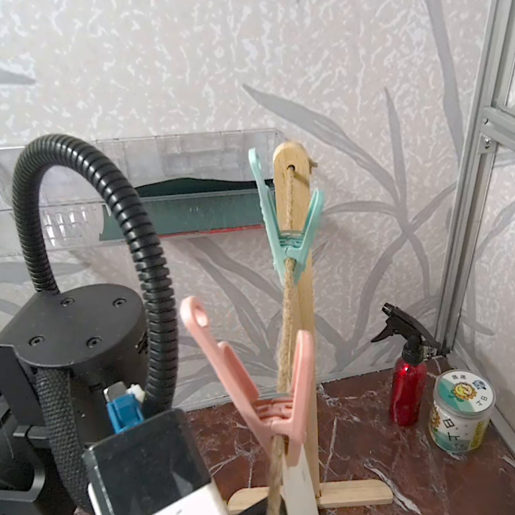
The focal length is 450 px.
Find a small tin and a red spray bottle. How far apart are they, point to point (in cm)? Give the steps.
Small tin: at (464, 392), depth: about 65.3 cm
Red spray bottle: at (401, 325), depth: about 63.8 cm
Gap in the image plane: about 13.0 cm
Depth gap = 65.3 - 63.8 = 1.5 cm
Straight-line distance = sqrt(gap in the image plane^2 + depth gap^2) = sqrt(13.0^2 + 1.5^2) = 13.1 cm
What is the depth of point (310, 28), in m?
0.544
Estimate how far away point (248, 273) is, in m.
0.717
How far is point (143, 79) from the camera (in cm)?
53.4
